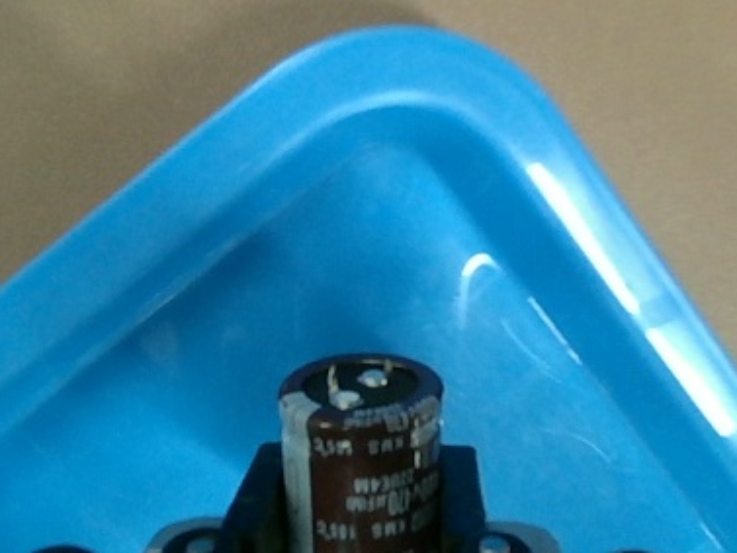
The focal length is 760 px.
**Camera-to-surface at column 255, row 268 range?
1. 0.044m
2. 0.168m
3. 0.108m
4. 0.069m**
2. 0.168m

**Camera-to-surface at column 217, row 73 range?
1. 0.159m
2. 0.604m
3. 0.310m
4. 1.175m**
1. 0.159m

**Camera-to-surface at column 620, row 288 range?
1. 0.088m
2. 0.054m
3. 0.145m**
3. 0.145m

